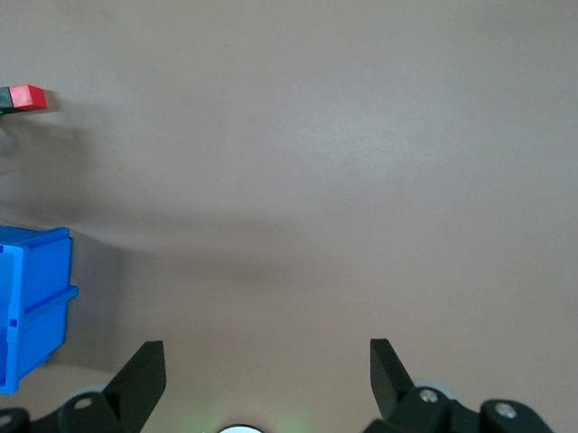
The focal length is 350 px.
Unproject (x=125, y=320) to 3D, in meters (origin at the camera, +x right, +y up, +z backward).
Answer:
(-0.330, -0.206, -0.694)

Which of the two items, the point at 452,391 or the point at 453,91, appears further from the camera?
the point at 452,391

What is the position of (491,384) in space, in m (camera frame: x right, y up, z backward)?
(0.395, -0.329, -0.682)

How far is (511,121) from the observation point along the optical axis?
616mm

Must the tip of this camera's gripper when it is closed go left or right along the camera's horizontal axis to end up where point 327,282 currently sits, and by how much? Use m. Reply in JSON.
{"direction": "right", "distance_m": 0.080}

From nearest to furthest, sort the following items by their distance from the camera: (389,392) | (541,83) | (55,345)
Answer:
(389,392) < (541,83) < (55,345)

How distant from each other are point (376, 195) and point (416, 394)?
55.8 cm

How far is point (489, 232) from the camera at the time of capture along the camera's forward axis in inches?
25.33

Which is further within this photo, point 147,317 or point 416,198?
point 147,317

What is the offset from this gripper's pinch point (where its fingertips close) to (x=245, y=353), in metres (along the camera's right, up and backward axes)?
(-0.081, -0.210, -0.529)

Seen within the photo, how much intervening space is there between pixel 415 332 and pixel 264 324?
295 millimetres

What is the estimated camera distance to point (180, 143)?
2.113 feet

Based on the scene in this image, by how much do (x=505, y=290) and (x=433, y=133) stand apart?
1.074 ft

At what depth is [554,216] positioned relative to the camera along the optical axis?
0.635 m

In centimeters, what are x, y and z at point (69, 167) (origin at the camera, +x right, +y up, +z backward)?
(-42.0, 9.6, -65.8)

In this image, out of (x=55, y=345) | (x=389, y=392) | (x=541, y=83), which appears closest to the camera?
(x=389, y=392)

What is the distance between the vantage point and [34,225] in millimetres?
674

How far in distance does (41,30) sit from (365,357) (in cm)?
85.8

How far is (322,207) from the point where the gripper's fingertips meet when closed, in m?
0.497

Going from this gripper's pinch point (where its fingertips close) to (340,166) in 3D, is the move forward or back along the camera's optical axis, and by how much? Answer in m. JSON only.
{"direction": "forward", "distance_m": 0.474}

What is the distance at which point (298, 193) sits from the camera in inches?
25.50

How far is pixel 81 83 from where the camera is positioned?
637mm

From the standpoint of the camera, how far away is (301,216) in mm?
653

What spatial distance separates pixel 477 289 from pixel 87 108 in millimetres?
806

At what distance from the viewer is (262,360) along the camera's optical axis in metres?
0.693

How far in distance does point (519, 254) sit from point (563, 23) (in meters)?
0.405

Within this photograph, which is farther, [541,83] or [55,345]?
[55,345]
